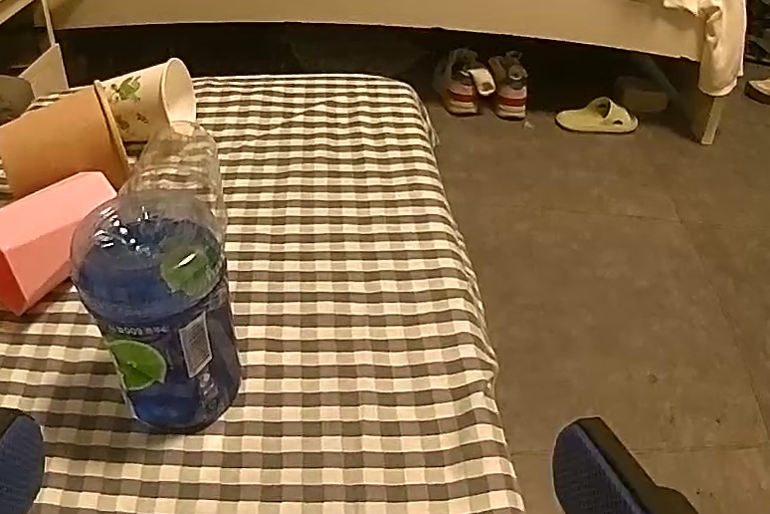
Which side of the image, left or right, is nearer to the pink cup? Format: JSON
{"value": "left"}
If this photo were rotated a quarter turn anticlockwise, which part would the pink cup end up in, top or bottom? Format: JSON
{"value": "bottom"}
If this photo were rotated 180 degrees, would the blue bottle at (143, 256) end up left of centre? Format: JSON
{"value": "no"}
